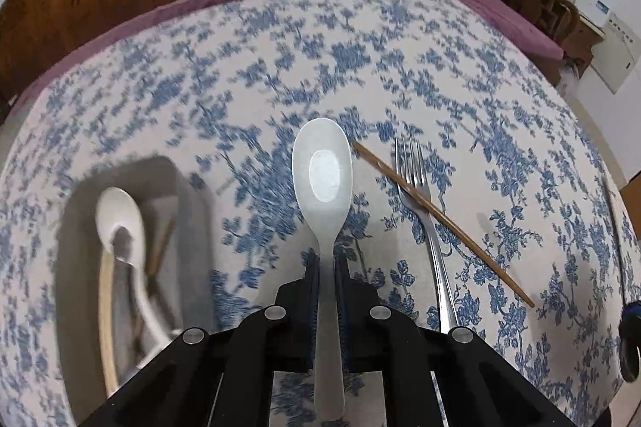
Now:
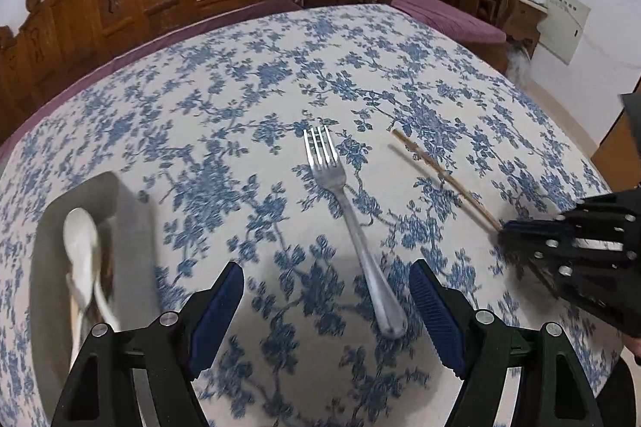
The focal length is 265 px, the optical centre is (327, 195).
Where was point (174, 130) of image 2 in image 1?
[234, 104]
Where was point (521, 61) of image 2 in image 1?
[570, 79]
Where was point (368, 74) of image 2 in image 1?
[450, 79]
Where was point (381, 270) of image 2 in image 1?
[453, 303]
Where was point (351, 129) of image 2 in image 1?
[436, 143]
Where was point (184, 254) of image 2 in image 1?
[248, 260]
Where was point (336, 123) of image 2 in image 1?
[421, 133]
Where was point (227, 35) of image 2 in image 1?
[292, 1]
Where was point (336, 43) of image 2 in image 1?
[414, 35]
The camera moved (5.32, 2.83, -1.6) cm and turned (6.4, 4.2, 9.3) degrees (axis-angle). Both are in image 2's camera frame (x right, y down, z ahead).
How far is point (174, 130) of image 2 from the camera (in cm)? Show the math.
Match in image 1: (234, 104)
Lens distortion: too large to triangulate
Depth by eye ≈ 26.4 cm
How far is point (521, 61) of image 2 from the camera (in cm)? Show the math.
Match in image 1: (570, 79)
Lens distortion: too large to triangulate
Depth by eye ≈ 114.6 cm
